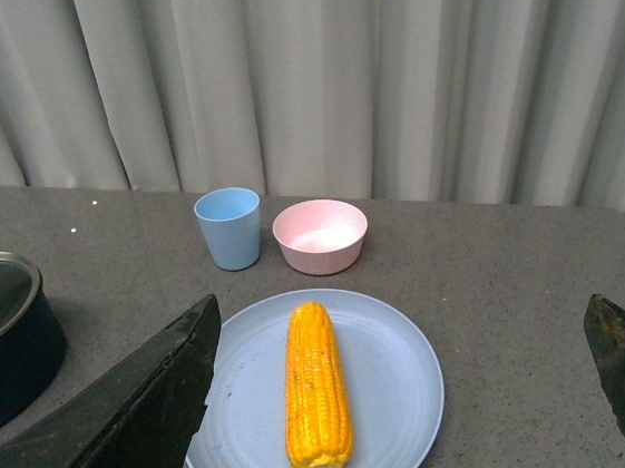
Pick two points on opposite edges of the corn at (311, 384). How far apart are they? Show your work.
Actual size ≈ 4.9 cm
Opposite edges: (285, 384), (345, 384)
Size in pixels = 345 - 285 = 60 px
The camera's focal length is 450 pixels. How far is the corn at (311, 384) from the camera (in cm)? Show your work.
Distance = focal length · actual size / size in pixels = 450 · 4.9 / 60 = 36.8 cm
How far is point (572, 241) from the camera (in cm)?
61.6
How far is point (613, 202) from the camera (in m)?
0.71
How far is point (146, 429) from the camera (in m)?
0.07
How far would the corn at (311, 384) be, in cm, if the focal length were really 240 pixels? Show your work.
Distance = focal length · actual size / size in pixels = 240 · 4.9 / 60 = 19.6 cm
